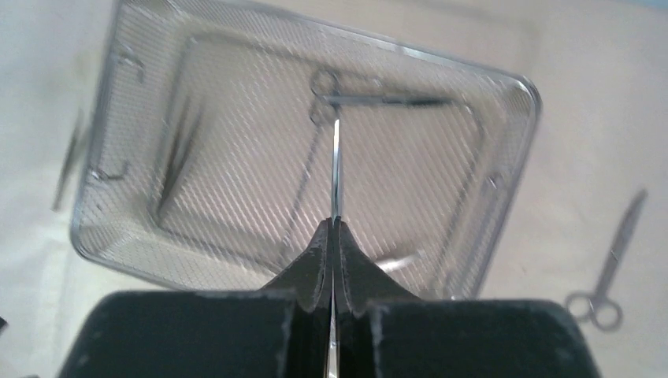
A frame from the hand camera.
Q1. Depth of the spot at (533, 253) from the viewer in inches?
A1. approximately 13 inches

Q2. So how far away from us is the spot at (168, 153) in this picture in inches?
A2. approximately 14 inches

Q3. Is the camera more than 7.2 inches away from the spot at (184, 26)? (Y/N)
A3. Y

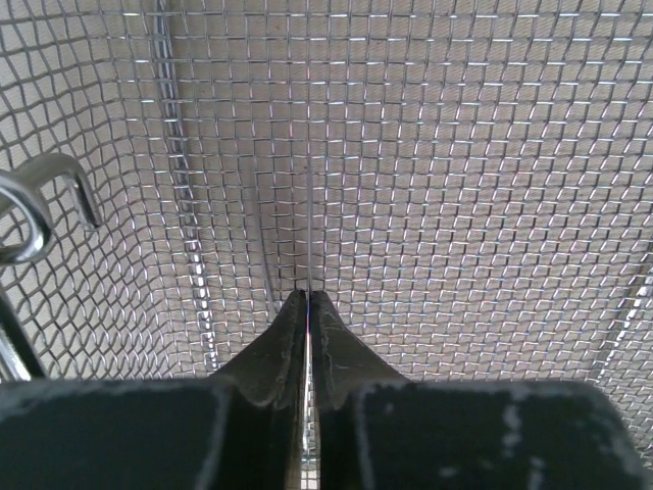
Q4. Depth of the spot at (518, 262) from the viewer in inches?
A4. approximately 6 inches

Q5. So how far away from us is the spot at (524, 167) in this picture in inches?
A5. approximately 5 inches

Q6. Is the camera more than 9 inches away from the spot at (189, 334)? (Y/N)
A6. N

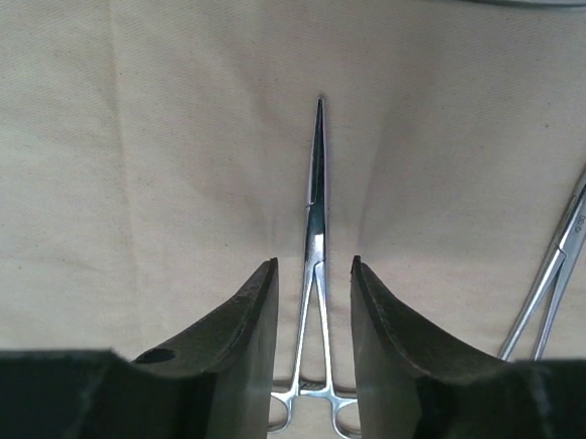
Q7. Depth of the spot at (499, 258) from the viewer in inches?
A7. approximately 6 inches

Q8. So how far away from us is the spot at (427, 99) in this picture in inches?
A8. approximately 5 inches

Q9. Is the camera more than 10 inches away from the spot at (199, 40)? (Y/N)
A9. N

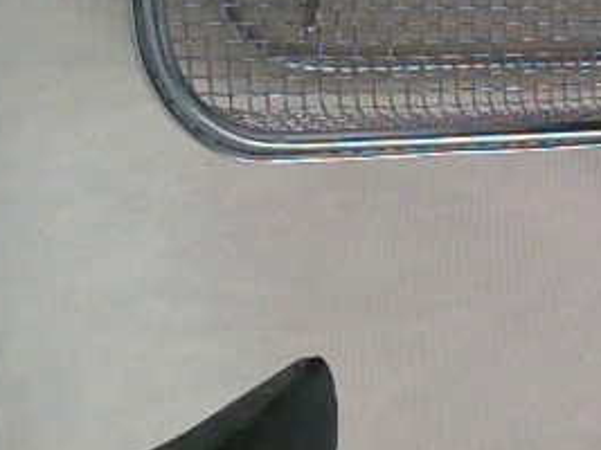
Q10. Depth of the spot at (590, 403) from the viewer in inches?
A10. approximately 12 inches

Q11. So how far away from us is the spot at (390, 115) in this picture in inches?
A11. approximately 11 inches

Q12. Is the camera more than 6 inches away from the spot at (525, 406)? (Y/N)
A12. Y

